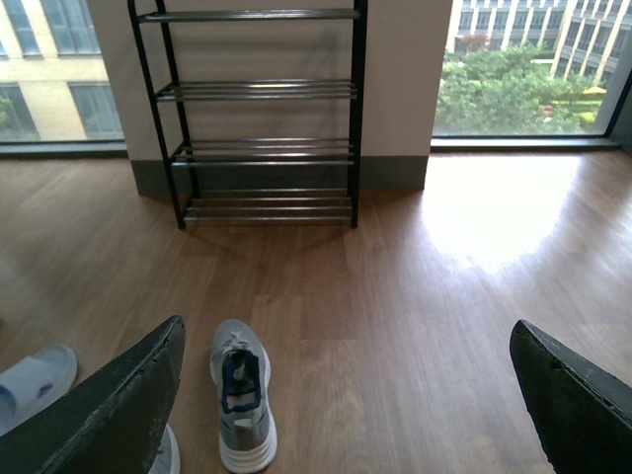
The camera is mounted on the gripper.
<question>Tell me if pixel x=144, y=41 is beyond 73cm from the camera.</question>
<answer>yes</answer>
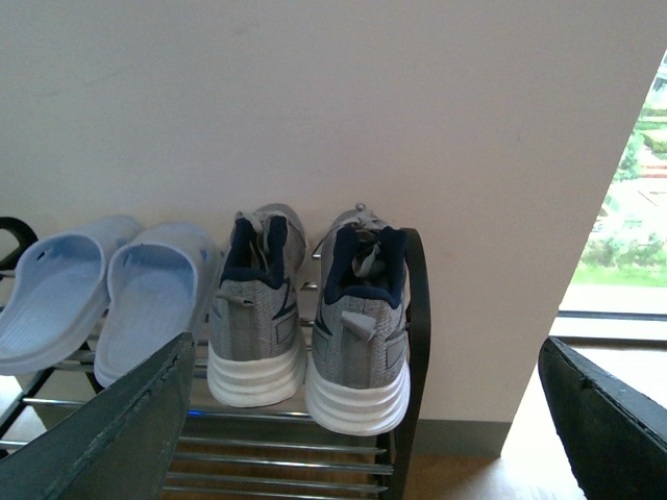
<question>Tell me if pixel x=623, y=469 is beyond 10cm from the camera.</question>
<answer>no</answer>
